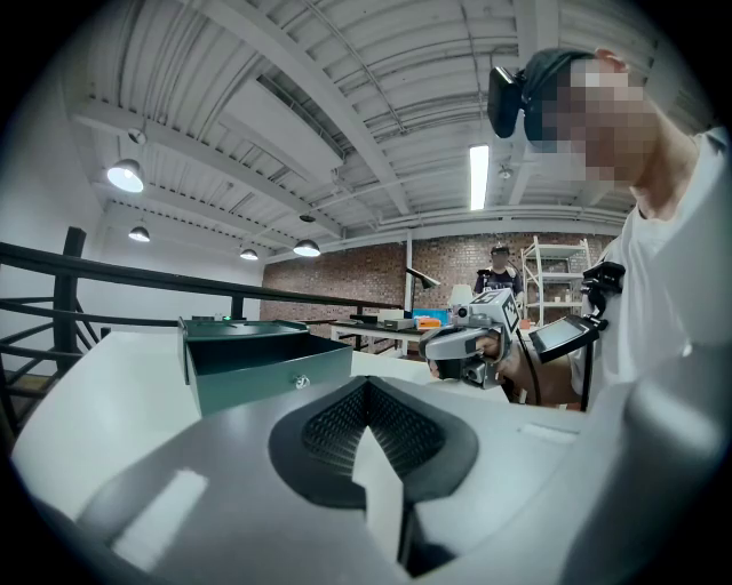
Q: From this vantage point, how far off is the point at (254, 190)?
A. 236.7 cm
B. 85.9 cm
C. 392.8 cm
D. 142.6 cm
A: A
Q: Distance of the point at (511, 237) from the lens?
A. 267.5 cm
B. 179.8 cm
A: A
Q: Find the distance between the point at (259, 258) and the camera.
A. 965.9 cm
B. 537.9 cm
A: B
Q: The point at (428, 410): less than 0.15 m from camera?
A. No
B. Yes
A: B
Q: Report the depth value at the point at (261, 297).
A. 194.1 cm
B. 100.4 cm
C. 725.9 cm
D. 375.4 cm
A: B
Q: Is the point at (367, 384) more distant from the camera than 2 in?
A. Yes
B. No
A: A
